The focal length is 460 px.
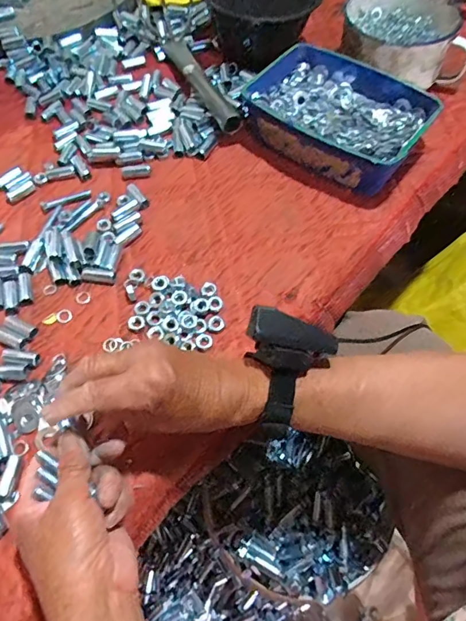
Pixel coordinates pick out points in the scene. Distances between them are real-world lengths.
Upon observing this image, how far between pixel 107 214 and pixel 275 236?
0.638ft

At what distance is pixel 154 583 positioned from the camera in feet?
2.391

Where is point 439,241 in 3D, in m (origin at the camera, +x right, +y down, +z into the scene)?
(0.496, -0.166, 1.109)

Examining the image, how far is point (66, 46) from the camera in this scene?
25.72 inches

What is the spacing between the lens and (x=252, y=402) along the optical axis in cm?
36.1

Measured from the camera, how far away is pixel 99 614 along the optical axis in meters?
0.280

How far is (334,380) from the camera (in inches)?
14.71

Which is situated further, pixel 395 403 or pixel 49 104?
pixel 49 104

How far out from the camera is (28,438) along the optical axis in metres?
0.408

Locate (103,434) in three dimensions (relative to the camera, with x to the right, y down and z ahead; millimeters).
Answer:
(-113, 108, 402)

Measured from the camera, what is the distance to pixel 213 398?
0.346 meters

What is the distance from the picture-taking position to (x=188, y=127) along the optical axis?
0.576 metres

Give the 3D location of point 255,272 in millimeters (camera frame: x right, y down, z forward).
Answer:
(24, -40, 491)

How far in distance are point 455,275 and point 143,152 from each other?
585mm

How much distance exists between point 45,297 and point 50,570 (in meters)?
0.273

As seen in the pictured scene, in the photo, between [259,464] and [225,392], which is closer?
[225,392]

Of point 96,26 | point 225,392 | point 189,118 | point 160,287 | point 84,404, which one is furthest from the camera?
point 96,26

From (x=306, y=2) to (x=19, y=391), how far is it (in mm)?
597

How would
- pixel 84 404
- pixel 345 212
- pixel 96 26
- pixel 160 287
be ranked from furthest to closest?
pixel 96 26 > pixel 345 212 > pixel 160 287 > pixel 84 404

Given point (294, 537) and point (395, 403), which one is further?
point (294, 537)

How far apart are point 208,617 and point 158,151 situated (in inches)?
27.51

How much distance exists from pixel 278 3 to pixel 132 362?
0.558 meters

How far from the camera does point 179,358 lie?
34.2 centimetres
